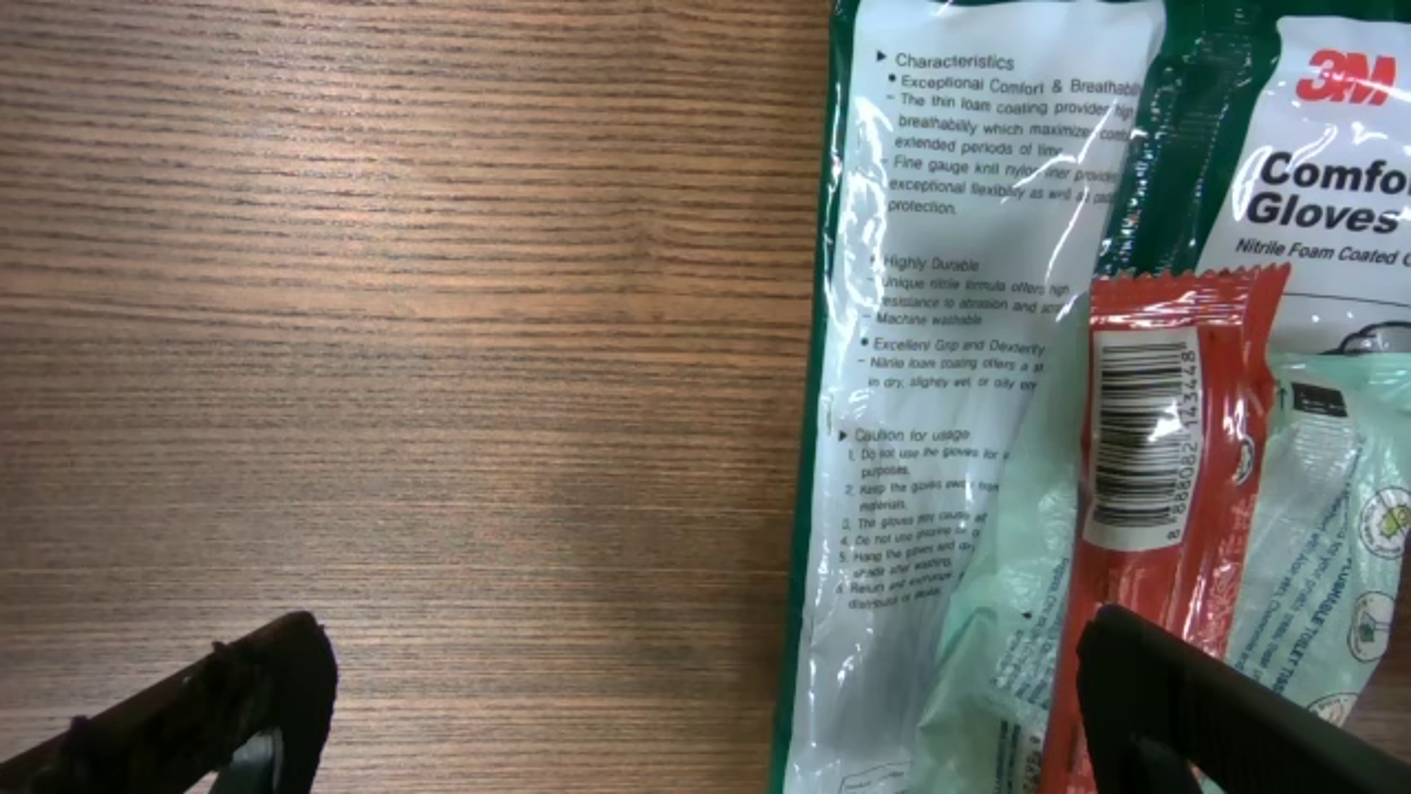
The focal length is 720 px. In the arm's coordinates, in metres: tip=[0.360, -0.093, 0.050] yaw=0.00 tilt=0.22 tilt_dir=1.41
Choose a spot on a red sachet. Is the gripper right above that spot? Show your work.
Red sachet: pixel (1178, 329)
Where the gripper would land: (693, 494)
Error right in the image ≈ 0.065 m
Error up in the image ≈ 0.042 m
Image right, in the arm's axes = (cos(yaw), sin(yaw)) = (cos(0.00), sin(0.00)) = (1.000, 0.000)
Image up, in the arm's axes = (-sin(yaw), cos(yaw)) = (0.000, 1.000)
Move = error right × image right + error up × image up = 0.065 × (1.000, 0.000) + 0.042 × (0.000, 1.000) = (0.065, 0.042) m
New position = tip + move = (0.360, -0.093) + (0.065, 0.042) = (0.425, -0.051) m
Length of the move = √(0.065² + 0.042²) = 0.077 m
Lined up (within 0.02 m)? 0.077 ≥ 0.02, so no
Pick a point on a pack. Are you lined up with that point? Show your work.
Pack: pixel (986, 89)
Where the gripper would land: (693, 494)
Error right in the image ≈ 0.050 m
Error up in the image ≈ 0.079 m
Image right, in the arm's axes = (cos(yaw), sin(yaw)) = (cos(0.00), sin(0.00)) = (1.000, 0.000)
Image up, in the arm's axes = (-sin(yaw), cos(yaw)) = (0.000, 1.000)
Move = error right × image right + error up × image up = 0.050 × (1.000, 0.000) + 0.079 × (0.000, 1.000) = (0.050, 0.079) m
New position = tip + move = (0.360, -0.093) + (0.050, 0.079) = (0.410, -0.014) m
Length of the move = √(0.050² + 0.079²) = 0.093 m
Lined up (within 0.02 m)? 0.093 ≥ 0.02, so no
